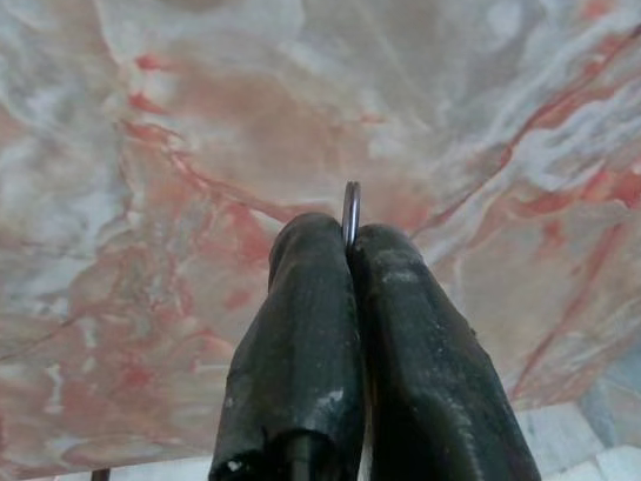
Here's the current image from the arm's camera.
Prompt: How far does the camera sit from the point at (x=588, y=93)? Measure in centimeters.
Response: 32.0

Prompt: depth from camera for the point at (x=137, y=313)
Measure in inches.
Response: 14.3

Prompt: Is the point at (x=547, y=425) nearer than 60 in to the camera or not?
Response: Yes.

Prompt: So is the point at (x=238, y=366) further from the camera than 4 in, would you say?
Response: No.

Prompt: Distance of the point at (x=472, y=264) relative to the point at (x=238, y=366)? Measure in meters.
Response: 0.380

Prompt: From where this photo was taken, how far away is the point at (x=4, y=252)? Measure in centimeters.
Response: 30.0

